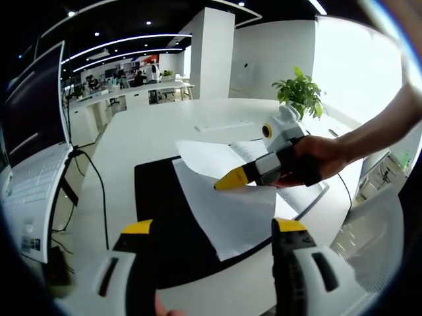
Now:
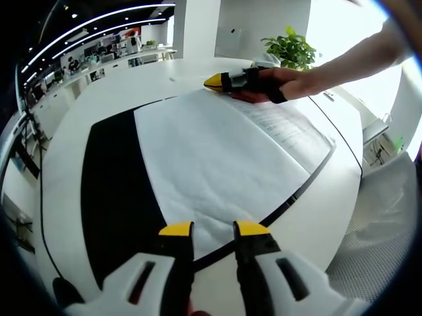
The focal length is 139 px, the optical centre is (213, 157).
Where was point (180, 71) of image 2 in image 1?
[201, 117]
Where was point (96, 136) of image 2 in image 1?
[140, 179]
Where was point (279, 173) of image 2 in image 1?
[276, 214]
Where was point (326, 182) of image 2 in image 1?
[312, 218]
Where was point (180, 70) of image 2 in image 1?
[202, 117]
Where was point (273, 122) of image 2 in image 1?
hidden
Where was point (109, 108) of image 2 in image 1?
[146, 152]
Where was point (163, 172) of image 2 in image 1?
[202, 212]
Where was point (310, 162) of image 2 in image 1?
[300, 205]
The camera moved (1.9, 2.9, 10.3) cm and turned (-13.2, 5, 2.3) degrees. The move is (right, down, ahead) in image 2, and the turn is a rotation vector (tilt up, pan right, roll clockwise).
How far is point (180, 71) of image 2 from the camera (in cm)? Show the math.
Match in image 1: (201, 117)
Lens distortion: too large to triangulate
Depth ≈ 49.8 cm
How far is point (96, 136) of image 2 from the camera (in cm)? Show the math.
Match in image 1: (140, 179)
Lens distortion: too large to triangulate
Depth ≈ 19.5 cm
